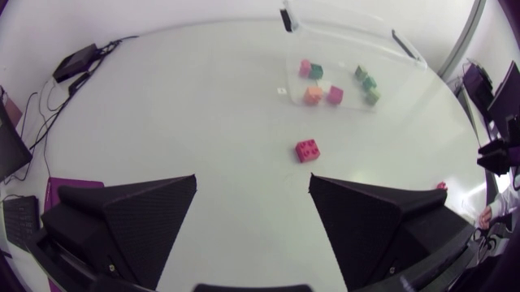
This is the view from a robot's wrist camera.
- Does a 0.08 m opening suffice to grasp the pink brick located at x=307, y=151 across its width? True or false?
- true
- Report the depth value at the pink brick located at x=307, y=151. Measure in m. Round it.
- Around 0.29 m.
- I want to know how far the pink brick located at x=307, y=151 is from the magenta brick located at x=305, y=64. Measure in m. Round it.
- It comes to 0.14 m.
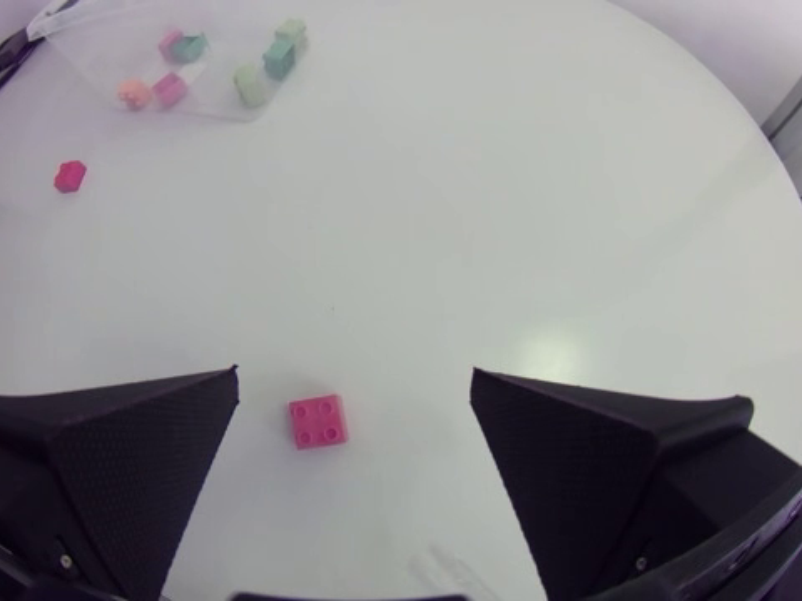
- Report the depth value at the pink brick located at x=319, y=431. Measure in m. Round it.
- Around 0.22 m.
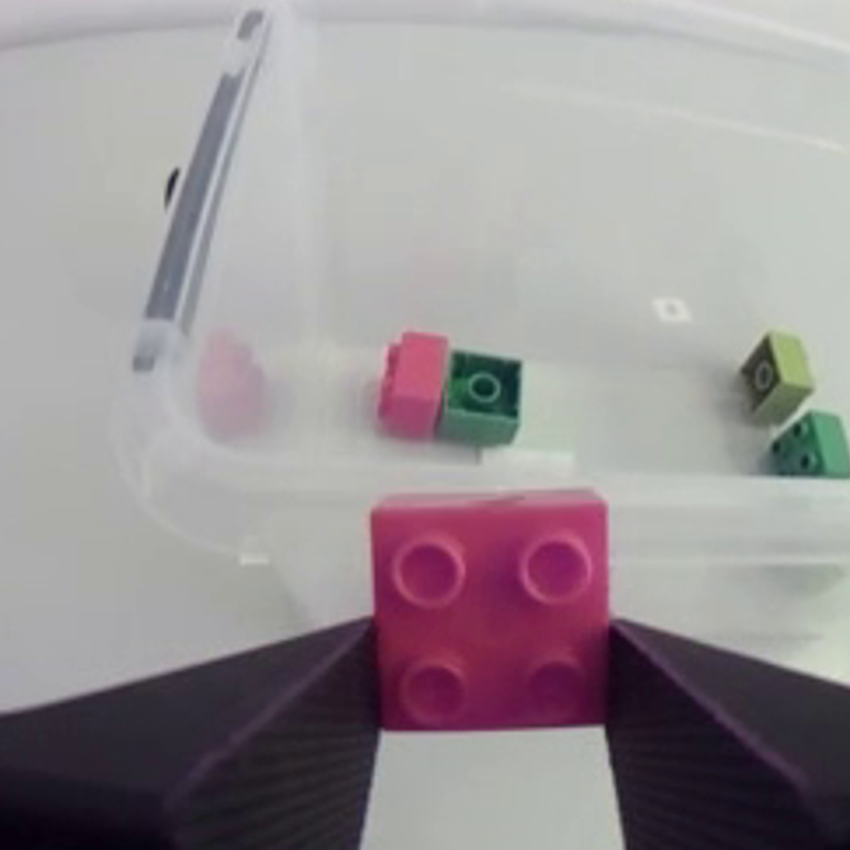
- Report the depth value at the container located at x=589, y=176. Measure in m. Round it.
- Around 0.28 m.
